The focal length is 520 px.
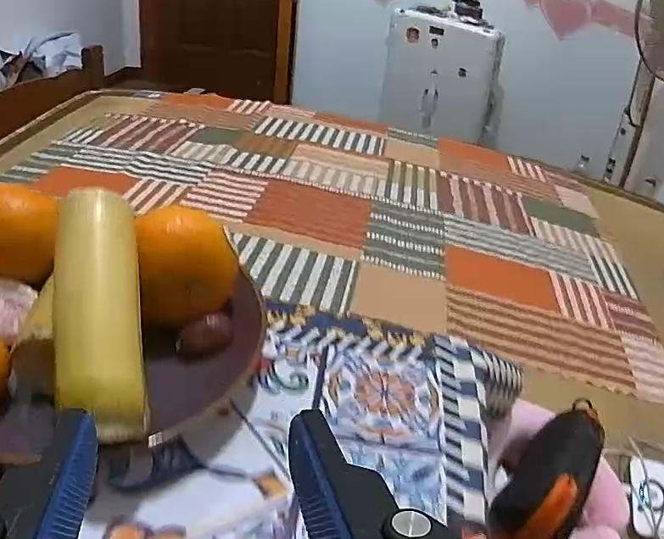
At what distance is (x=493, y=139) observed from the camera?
6.699ft

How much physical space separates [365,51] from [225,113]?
99.2 cm

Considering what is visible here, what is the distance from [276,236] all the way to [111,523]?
59.5 cm

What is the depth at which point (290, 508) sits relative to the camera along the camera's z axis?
0.201 m

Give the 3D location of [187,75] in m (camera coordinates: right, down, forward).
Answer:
(-0.738, -1.075, 2.657)

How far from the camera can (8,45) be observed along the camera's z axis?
161.4 cm

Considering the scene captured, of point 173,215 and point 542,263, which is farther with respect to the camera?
point 542,263

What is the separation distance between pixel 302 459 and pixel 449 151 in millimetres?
1179

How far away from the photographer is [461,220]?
894 millimetres

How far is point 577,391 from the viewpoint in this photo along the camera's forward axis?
58.3 cm

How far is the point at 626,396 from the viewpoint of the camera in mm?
590

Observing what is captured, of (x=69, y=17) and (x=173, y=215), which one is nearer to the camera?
(x=173, y=215)

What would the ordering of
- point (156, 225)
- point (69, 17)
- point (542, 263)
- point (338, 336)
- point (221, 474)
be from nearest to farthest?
point (221, 474) → point (156, 225) → point (338, 336) → point (542, 263) → point (69, 17)

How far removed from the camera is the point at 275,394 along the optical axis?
254 millimetres

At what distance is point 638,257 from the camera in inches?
37.03

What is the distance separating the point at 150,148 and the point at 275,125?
12.42 inches

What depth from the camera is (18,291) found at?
23.9cm

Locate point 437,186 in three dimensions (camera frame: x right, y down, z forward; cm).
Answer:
(21.0, -15.9, 100.5)

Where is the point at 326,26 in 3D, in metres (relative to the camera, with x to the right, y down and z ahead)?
(0.023, -0.955, 1.932)

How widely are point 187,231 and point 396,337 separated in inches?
5.45

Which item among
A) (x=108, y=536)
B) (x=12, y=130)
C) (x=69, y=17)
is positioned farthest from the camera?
(x=69, y=17)

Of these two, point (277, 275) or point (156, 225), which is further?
point (277, 275)

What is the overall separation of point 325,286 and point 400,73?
4.001 feet
